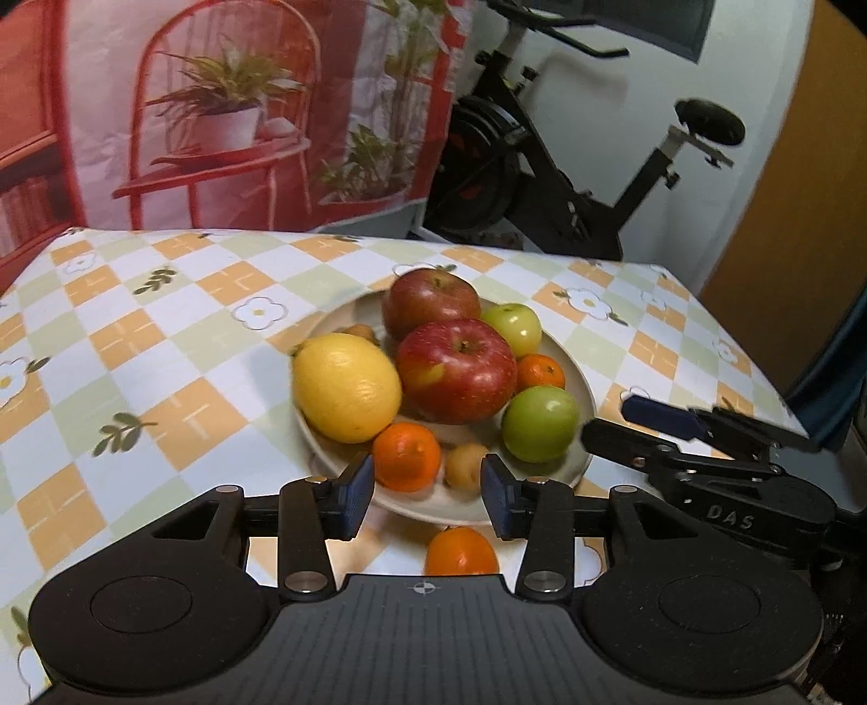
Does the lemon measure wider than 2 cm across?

Yes.

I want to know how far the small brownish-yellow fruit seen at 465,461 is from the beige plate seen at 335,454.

About 6.9 cm.

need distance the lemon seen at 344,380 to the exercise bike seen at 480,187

About 121.7 cm.

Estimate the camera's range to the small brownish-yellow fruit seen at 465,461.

About 21.3 cm.

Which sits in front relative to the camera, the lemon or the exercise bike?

The lemon.

